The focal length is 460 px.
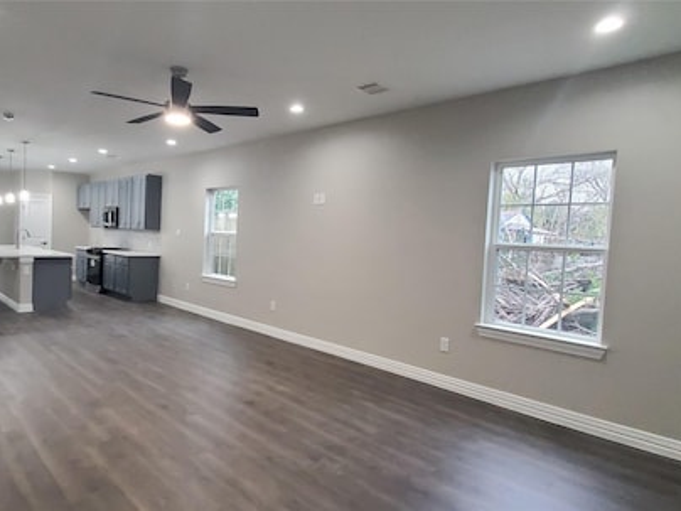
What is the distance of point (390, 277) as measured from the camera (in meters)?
4.69

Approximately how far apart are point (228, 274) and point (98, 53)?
4054 mm

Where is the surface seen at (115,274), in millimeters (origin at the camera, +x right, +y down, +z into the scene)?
(-4087, 338, 7837)

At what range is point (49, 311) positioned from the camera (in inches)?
247

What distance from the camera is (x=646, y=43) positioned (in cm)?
315

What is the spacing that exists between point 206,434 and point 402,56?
285cm

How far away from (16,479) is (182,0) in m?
2.67

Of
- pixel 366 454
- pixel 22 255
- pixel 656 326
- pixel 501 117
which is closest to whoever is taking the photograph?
pixel 366 454

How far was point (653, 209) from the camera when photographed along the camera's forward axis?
3418mm

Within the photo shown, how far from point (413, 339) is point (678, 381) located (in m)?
1.89

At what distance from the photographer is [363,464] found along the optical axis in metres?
2.75

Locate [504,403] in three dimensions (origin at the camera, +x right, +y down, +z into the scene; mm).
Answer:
(1286, 1195, 3966)

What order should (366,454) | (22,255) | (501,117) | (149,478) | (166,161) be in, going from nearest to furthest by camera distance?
1. (149,478)
2. (366,454)
3. (501,117)
4. (22,255)
5. (166,161)

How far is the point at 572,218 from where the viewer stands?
12.5ft

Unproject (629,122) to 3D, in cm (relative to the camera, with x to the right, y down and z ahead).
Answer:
(193, -91, 349)

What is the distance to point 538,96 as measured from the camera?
3.84m

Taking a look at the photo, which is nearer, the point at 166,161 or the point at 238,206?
the point at 238,206

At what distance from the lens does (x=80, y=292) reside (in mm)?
8154

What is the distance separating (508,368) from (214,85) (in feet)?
10.9

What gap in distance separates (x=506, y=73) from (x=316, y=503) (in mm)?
3175

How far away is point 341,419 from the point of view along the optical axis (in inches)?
133

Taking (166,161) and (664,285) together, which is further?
(166,161)
